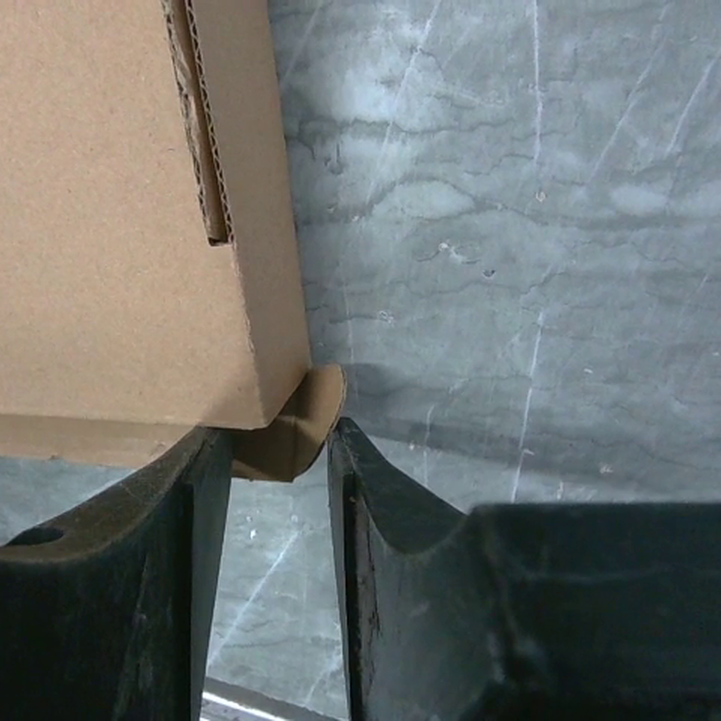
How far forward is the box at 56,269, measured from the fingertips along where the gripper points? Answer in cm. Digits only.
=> 1.0
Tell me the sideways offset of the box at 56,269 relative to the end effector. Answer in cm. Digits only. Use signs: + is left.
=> +4.8
